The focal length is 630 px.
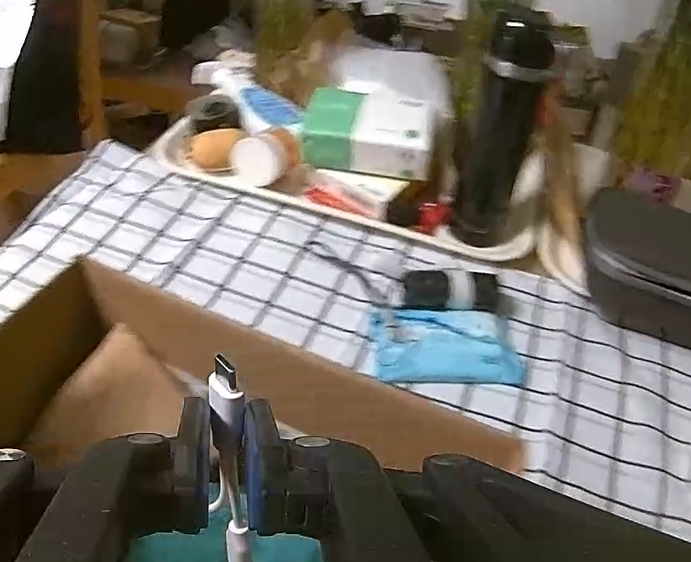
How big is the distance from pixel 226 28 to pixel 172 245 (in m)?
0.552

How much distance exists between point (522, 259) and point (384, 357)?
8.41 inches

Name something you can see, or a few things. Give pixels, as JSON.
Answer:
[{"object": "white cable", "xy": [232, 410]}]

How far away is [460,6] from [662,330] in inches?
31.48

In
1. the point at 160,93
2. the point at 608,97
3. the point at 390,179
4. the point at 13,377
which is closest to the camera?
the point at 13,377

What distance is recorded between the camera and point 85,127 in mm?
887

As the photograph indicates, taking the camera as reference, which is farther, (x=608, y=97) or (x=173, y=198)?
(x=608, y=97)

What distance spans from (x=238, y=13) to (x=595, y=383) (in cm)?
87.3

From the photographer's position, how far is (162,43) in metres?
1.075

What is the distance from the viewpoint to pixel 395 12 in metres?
1.077

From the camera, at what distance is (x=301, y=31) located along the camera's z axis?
0.746m

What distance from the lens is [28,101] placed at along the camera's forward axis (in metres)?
0.746

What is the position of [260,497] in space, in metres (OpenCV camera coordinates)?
(-0.012, 0.032, 0.090)

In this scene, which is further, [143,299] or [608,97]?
[608,97]

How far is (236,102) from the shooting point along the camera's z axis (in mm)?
720

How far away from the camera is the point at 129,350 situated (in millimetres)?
335

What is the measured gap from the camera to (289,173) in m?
0.701

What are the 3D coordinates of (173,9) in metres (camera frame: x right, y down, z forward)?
(-0.297, -0.493, 1.039)
